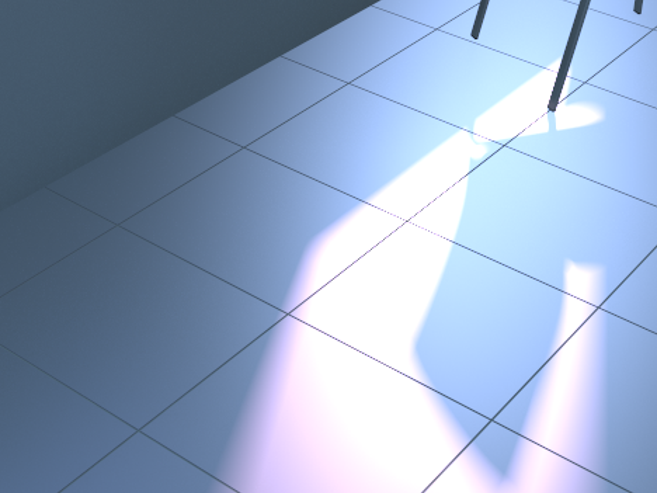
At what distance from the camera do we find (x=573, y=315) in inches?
82.0

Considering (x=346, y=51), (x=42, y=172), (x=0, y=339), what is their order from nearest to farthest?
1. (x=0, y=339)
2. (x=42, y=172)
3. (x=346, y=51)

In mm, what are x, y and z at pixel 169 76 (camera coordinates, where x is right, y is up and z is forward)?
(-318, 339, 2484)

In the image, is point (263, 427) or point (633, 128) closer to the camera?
point (263, 427)

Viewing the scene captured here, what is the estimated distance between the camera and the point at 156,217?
225cm

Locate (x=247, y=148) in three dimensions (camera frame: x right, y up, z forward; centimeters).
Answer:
(-16, 19, 246)

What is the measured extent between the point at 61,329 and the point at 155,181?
452mm

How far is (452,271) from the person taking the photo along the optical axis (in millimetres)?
2163

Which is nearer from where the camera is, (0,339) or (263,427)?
(263,427)

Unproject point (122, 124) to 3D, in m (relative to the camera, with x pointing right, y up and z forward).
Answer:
(-0.40, 0.24, 2.42)

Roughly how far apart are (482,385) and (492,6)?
1386mm

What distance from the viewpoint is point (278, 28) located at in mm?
2734

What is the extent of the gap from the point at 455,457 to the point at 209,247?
62cm

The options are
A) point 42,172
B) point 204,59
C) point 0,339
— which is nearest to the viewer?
point 0,339

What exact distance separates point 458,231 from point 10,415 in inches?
34.4

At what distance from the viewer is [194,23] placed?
8.15ft

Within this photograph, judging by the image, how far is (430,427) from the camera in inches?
72.7

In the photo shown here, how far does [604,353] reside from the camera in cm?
201

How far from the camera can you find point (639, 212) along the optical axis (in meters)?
2.34

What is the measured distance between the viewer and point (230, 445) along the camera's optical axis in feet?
5.88

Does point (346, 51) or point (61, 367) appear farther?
point (346, 51)

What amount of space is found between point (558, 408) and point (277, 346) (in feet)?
1.47

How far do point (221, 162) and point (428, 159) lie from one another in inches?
16.1
